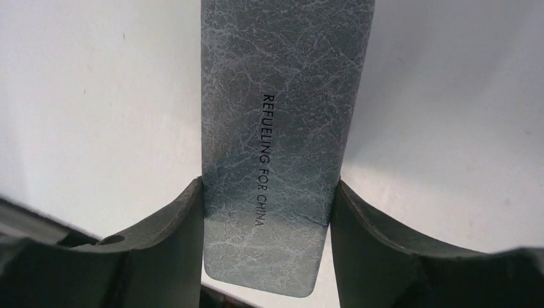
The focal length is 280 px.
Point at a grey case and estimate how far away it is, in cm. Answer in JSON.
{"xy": [284, 46], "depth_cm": 10.7}
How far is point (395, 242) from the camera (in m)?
0.072
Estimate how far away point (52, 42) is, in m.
0.179
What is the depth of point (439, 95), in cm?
14.0
